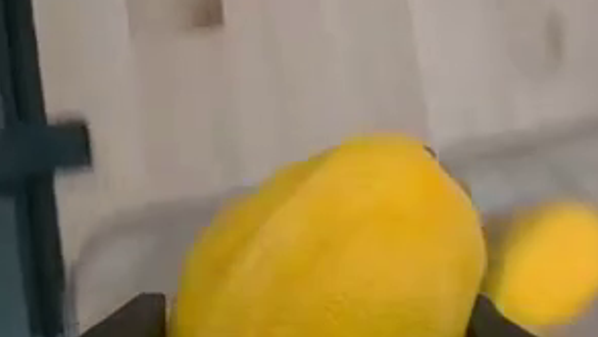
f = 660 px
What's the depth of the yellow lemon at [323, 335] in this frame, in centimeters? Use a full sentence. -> The distance between the lens and the yellow lemon at [323, 335] is 8.6 centimeters.
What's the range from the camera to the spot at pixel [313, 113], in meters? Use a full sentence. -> Looking through the camera, the spot at pixel [313, 113] is about 0.338 meters away.
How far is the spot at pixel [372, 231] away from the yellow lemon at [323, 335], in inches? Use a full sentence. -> From the spot at pixel [372, 231] to the yellow lemon at [323, 335] it is 0.6 inches.
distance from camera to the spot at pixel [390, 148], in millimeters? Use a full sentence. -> The estimated depth of the spot at pixel [390, 148] from the camera is 101 millimeters.
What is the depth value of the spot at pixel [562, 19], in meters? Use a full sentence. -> The spot at pixel [562, 19] lies at roughly 0.357 meters from the camera.
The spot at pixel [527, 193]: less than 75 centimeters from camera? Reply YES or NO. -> YES
